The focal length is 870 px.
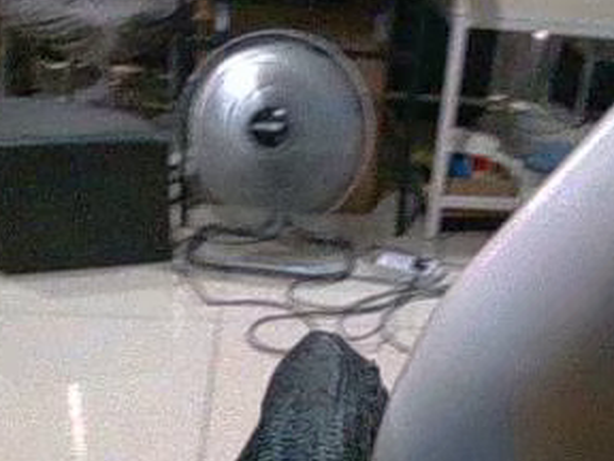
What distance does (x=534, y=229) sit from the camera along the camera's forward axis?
5.9 centimetres

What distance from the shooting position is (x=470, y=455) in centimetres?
5.8

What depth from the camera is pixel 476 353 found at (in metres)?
0.058

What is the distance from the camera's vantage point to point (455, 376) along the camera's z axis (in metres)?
0.059

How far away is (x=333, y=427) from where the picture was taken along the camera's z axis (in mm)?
71
